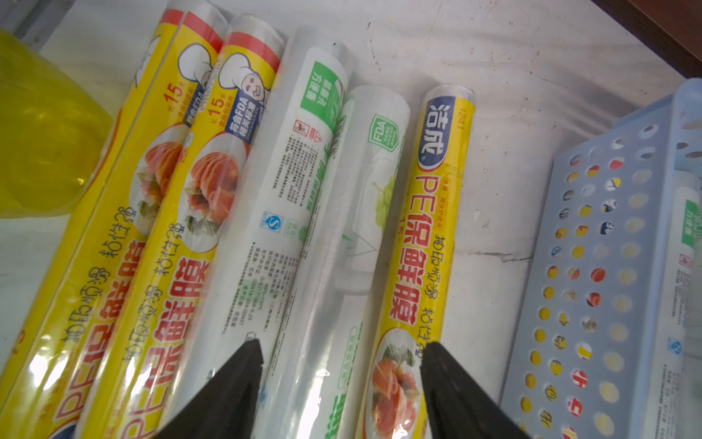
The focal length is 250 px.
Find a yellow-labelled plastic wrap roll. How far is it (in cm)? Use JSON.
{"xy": [393, 409], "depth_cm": 14.8}
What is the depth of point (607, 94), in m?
0.241
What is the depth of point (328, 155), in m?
0.160
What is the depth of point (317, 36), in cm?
15.6
